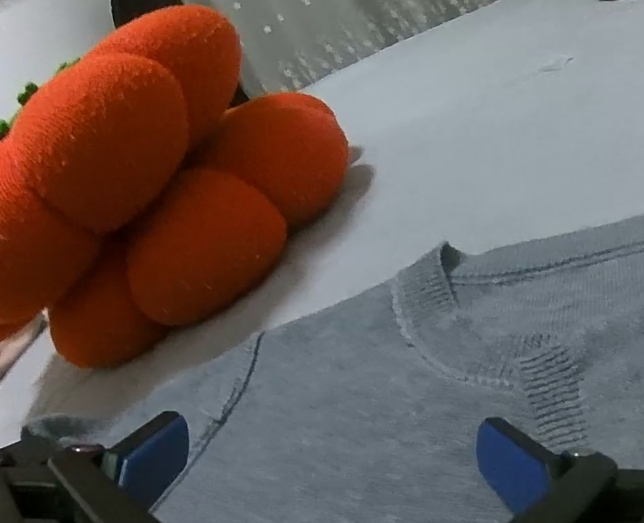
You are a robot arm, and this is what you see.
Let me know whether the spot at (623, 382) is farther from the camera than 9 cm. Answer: yes
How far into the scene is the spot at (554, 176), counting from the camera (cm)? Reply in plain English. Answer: Along the camera's viewing axis, the spot at (554, 176) is 26.2 cm out.
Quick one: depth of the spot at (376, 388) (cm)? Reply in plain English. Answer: In this image, the depth of the spot at (376, 388) is roughly 20.0 cm.
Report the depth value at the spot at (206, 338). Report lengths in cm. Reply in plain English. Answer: From the viewpoint of this photo, the spot at (206, 338) is 33.9 cm away.
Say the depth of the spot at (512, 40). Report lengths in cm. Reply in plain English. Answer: The estimated depth of the spot at (512, 40) from the camera is 58.8 cm.
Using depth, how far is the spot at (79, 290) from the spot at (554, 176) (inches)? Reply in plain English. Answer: The vector from the spot at (79, 290) to the spot at (554, 176) has a length of 13.0 in.
